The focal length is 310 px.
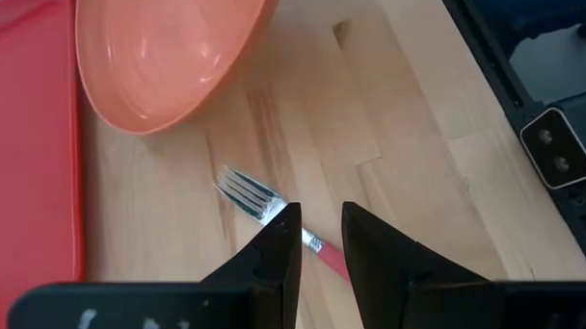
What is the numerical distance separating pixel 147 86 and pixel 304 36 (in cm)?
15.0

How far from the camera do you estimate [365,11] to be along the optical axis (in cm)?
27.5

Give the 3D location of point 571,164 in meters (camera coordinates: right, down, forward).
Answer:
(0.156, 0.000, 0.174)

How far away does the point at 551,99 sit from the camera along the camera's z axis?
0.717 feet

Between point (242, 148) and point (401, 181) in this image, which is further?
point (242, 148)

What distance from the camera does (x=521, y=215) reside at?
204 mm

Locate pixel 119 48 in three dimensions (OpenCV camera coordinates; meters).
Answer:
(-0.165, -0.110, 0.292)

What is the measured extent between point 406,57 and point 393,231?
0.696 feet

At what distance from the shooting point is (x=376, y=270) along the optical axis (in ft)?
0.24

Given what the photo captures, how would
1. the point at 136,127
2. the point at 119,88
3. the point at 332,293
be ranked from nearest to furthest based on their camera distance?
the point at 332,293, the point at 136,127, the point at 119,88

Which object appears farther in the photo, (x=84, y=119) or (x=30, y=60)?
(x=30, y=60)

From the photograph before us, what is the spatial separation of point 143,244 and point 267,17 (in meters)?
0.22

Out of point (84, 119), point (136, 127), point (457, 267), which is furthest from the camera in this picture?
point (84, 119)

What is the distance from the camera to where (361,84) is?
0.26 metres

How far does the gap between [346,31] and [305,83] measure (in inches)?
2.35

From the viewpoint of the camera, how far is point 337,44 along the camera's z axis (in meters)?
0.27

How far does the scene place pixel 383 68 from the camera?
0.26 m

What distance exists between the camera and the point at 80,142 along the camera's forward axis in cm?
31.8

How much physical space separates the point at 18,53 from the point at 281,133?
0.39 metres

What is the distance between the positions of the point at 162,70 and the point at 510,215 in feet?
0.98

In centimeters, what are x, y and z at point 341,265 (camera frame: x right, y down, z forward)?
(3.4, 7.2, 21.9)

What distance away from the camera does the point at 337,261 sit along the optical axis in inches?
8.70

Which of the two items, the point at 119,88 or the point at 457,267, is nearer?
the point at 457,267
